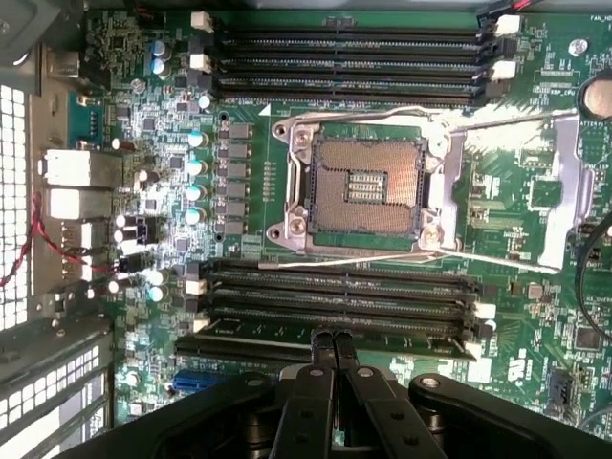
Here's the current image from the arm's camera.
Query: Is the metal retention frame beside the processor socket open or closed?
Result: Open
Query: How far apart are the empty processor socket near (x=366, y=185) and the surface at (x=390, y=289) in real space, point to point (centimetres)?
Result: Measured in 3D, the distance from the empty processor socket near (x=366, y=185) to the surface at (x=390, y=289) is 5.7 cm.
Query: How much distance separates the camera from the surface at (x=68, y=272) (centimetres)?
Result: The surface at (x=68, y=272) lies at roughly 20.4 cm from the camera.
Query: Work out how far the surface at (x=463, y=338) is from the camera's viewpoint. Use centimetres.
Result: Relative to the camera, the surface at (x=463, y=338) sits at a depth of 19.1 cm.
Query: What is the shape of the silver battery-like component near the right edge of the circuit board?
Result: Round, like a disc
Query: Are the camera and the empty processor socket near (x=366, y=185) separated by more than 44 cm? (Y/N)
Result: N.
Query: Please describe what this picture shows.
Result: The picture shows a green computer motherboard inside a metal case, viewed from above, with black gripper fingers extending over it from the bottom edge.
